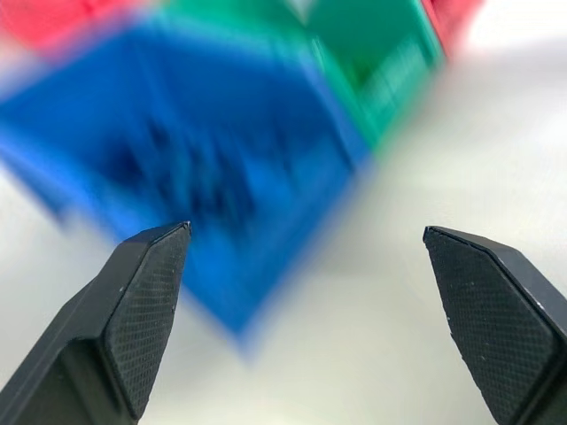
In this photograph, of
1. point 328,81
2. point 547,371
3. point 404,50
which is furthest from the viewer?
point 404,50

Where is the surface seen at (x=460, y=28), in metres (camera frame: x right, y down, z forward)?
(0.141, -0.147, 0.273)

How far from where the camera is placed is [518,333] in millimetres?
63

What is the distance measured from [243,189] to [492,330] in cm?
16.2

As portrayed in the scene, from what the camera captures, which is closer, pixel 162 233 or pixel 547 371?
pixel 547 371

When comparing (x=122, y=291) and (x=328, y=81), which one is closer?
(x=122, y=291)

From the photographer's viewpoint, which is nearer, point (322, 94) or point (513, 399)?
point (513, 399)

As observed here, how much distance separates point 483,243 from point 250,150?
17.3 cm

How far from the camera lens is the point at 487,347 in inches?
2.81

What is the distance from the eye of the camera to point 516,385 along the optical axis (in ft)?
0.21

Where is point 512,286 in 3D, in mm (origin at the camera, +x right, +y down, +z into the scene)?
(44, 14, 66)

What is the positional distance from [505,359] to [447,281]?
25 mm

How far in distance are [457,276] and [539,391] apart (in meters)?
0.03

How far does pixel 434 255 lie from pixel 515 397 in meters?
0.04

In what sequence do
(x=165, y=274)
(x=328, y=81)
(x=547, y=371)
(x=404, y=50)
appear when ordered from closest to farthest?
(x=547, y=371)
(x=165, y=274)
(x=328, y=81)
(x=404, y=50)

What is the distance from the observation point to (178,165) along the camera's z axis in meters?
0.23

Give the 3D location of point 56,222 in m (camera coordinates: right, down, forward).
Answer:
(-0.146, 0.006, 0.223)

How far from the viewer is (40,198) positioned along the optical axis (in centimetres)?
22.2

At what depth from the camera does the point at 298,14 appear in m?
0.28

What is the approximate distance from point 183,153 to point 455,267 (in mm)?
192

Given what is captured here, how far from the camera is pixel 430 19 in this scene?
0.25 m

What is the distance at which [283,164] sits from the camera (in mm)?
222

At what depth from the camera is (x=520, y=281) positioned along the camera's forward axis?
0.07 m
